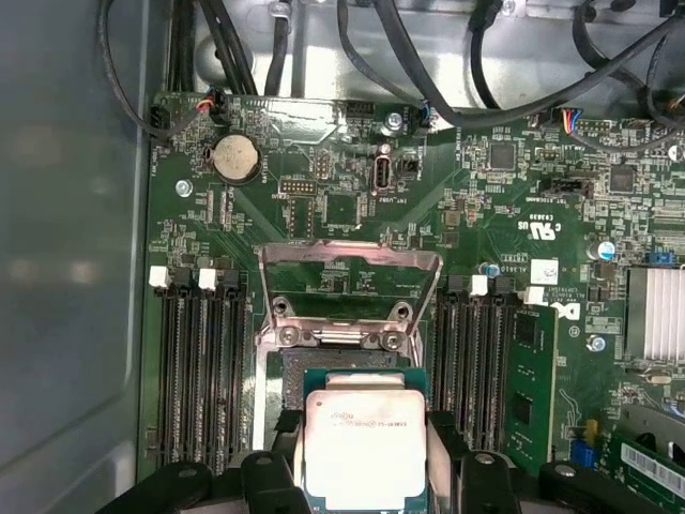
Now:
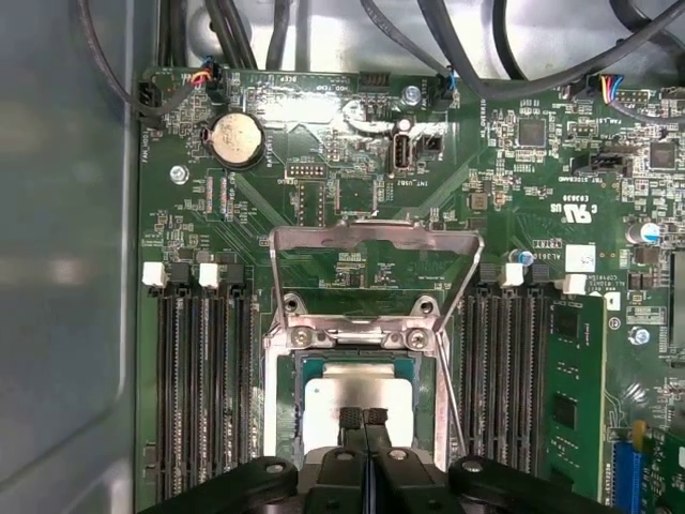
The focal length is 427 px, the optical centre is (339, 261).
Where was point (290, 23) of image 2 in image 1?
[288, 52]
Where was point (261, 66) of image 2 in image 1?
[260, 91]
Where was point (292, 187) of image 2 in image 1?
[284, 202]
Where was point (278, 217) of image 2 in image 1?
[271, 229]
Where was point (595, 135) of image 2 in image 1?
[560, 160]
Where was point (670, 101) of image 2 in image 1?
[630, 130]
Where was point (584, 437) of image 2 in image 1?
[537, 432]
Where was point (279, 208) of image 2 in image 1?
[273, 220]
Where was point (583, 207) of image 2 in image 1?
[548, 225]
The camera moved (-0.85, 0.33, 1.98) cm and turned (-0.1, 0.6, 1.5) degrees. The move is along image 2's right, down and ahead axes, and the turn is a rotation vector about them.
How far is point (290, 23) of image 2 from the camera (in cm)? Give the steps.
Match in image 1: (288, 52)
Lens distortion: small
With the camera's turn undone = (288, 52) rotated by (0.1, -0.6, -1.5) degrees = (278, 52)
Parallax in y = 52 - 23 = 29 px
Pixels from centre = 52 - 261 = -209 px
Depth = (focal length * move down - pixels from centre * move ahead) / parallax = (427 * 0.33 - (-209) * 1.98) / 29 = (140.91 - (-413.82)) / 29 = 554.73 / 29 = 19.1 cm
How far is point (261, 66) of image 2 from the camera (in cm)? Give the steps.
Match in image 1: (260, 91)
Lens distortion: small
With the camera's turn undone = (260, 91) rotated by (0.1, -0.6, -1.5) degrees = (251, 92)
Parallax in y = 92 - 66 = 26 px
Pixels from centre = 92 - 261 = -169 px
Depth = (focal length * move down - pixels from centre * move ahead) / parallax = (427 * 0.33 - (-169) * 1.98) / 26 = (140.91 - (-334.62)) / 26 = 475.53 / 26 = 18.3 cm
